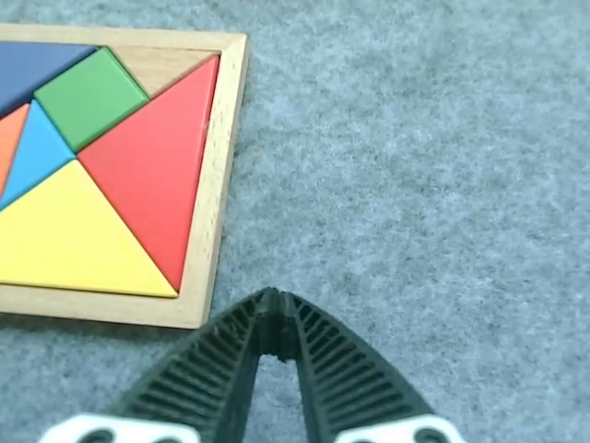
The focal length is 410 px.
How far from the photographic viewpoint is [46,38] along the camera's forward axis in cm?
17.5

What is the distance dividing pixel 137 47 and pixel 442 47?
12.7 centimetres

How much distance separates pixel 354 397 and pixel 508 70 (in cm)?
15.2

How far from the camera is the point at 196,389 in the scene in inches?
3.42

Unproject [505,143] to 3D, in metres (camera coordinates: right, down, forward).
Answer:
(0.078, -0.031, 0.163)

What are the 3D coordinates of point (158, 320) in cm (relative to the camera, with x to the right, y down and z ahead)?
(-5.0, 3.3, 14.1)

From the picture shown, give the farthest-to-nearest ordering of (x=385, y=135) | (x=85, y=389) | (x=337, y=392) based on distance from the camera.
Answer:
(x=385, y=135) → (x=85, y=389) → (x=337, y=392)

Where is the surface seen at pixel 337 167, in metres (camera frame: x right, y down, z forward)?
(0.013, -0.021, 0.162)

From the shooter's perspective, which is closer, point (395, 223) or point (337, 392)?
point (337, 392)

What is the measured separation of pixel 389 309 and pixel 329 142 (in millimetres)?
68

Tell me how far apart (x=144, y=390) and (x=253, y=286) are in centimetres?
6.8

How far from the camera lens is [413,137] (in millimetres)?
165

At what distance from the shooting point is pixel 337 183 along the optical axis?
0.527 ft

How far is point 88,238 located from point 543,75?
189 mm

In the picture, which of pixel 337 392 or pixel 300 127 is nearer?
pixel 337 392

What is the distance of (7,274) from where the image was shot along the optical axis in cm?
14.5

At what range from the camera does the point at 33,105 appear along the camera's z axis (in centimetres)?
16.4

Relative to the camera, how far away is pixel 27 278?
0.14 metres

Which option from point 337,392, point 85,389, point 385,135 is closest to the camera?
point 337,392

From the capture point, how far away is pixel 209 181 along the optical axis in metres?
0.15

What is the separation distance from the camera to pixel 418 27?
181mm
